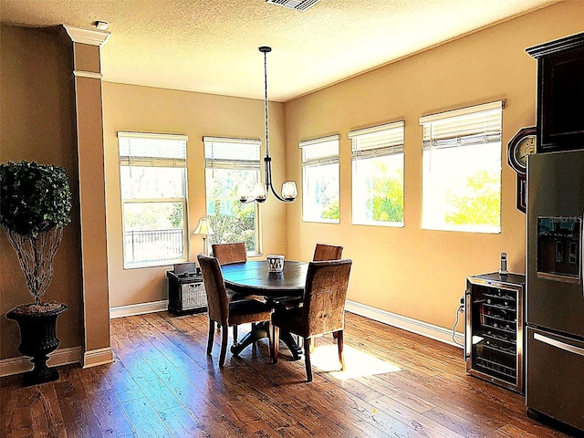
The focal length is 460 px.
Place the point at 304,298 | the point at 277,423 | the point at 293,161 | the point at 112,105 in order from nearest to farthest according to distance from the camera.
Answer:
the point at 277,423 → the point at 304,298 → the point at 112,105 → the point at 293,161

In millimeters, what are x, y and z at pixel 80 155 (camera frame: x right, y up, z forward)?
(-1778, 534, 3836)

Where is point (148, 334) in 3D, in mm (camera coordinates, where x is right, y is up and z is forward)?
(-1528, -1227, 4844)

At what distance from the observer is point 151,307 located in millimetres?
5816

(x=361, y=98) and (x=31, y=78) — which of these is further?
(x=361, y=98)

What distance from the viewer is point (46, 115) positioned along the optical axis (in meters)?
3.87

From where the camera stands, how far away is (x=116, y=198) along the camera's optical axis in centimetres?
555

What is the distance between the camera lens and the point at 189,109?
6031mm

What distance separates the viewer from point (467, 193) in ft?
13.8

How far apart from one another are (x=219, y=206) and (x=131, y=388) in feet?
10.7

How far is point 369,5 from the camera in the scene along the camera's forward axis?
134 inches

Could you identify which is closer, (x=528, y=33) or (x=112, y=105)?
(x=528, y=33)

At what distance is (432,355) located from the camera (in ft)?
13.3

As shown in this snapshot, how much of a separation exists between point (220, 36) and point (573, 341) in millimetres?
3503

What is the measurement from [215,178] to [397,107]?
270cm

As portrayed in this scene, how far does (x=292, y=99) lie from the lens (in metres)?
6.62

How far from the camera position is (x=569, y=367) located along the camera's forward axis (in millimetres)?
2645

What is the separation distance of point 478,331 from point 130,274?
13.4 ft

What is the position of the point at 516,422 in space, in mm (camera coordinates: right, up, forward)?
(1408, -1271, 2852)

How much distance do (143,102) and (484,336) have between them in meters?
4.64

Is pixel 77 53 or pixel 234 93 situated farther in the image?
pixel 234 93

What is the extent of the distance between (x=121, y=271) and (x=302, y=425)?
3584mm

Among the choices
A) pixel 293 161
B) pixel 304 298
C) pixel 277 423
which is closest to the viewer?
pixel 277 423
